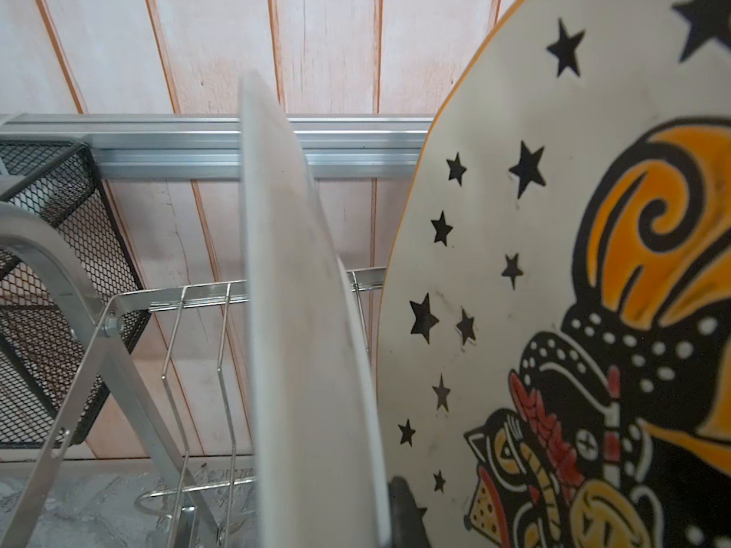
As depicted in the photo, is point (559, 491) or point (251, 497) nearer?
point (559, 491)

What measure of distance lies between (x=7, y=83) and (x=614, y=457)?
0.38 metres

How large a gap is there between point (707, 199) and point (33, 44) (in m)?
0.35

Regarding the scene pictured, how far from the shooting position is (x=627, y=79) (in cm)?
8.4

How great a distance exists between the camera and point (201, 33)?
25.5 centimetres

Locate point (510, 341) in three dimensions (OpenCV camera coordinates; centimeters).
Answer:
(4.6, 2.0, 12.6)

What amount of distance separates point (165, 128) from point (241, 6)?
0.284 ft

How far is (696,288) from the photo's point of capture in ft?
0.24

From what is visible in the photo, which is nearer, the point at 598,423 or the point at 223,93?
the point at 598,423

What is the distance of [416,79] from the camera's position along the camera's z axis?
277 mm

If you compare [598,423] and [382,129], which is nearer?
[598,423]

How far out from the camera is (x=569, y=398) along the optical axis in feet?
0.34

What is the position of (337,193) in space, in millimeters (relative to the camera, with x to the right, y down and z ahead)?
(-24, -61, 319)

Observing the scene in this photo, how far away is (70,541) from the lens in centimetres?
41.1

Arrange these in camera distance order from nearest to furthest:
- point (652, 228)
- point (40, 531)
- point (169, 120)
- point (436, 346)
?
1. point (652, 228)
2. point (436, 346)
3. point (169, 120)
4. point (40, 531)

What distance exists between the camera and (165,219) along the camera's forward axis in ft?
1.07

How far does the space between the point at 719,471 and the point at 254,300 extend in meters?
0.09

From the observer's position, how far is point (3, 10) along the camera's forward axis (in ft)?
0.79

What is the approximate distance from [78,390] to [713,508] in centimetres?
20.8

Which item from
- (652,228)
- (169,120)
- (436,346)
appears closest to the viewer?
(652,228)

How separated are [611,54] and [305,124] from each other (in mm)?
208

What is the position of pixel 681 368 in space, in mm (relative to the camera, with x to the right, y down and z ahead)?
(60, 17, 76)

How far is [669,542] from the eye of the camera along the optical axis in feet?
0.26
